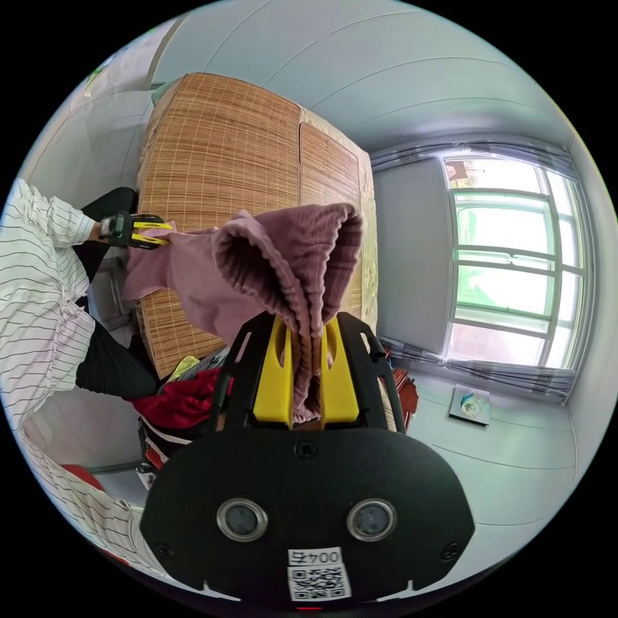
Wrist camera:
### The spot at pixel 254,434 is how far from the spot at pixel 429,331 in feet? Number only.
9.8

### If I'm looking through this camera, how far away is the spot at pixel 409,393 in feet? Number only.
6.8

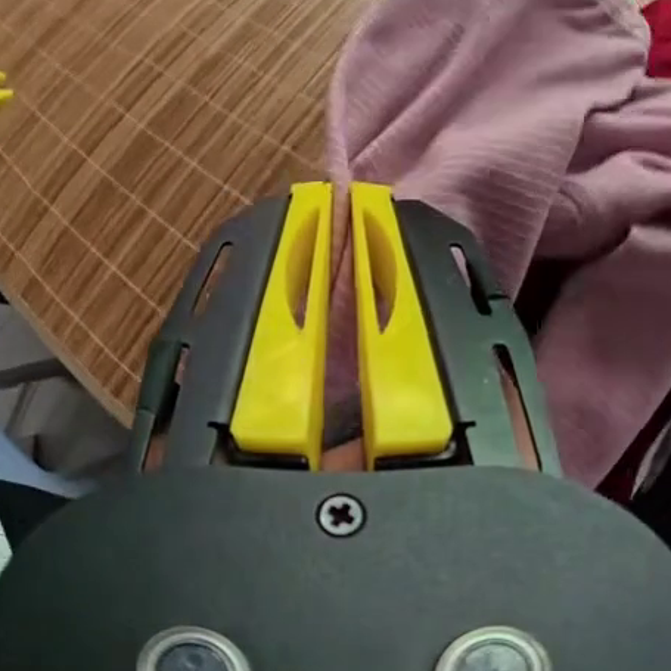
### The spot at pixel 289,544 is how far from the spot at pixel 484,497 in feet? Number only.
0.1

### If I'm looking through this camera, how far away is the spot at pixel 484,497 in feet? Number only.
0.2

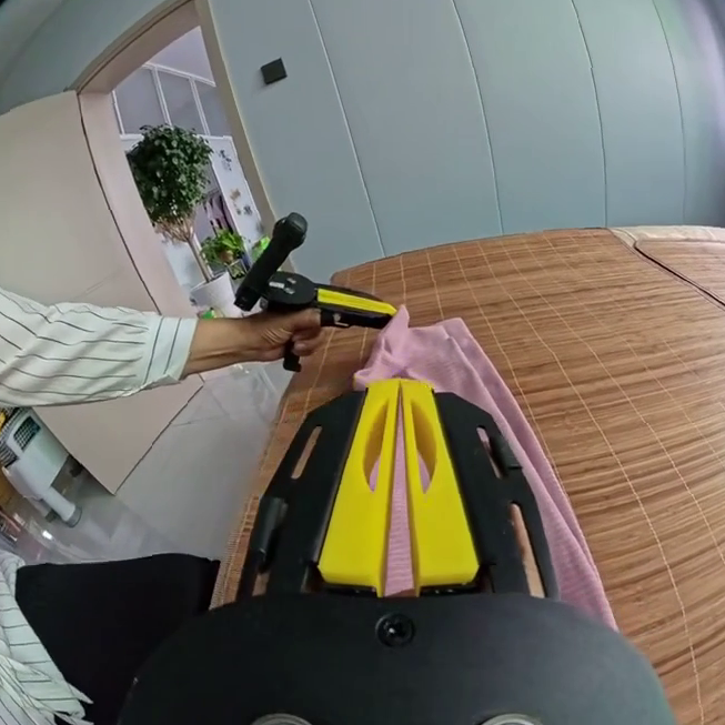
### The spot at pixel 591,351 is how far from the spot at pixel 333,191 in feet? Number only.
5.0

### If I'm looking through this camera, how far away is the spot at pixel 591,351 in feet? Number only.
1.4

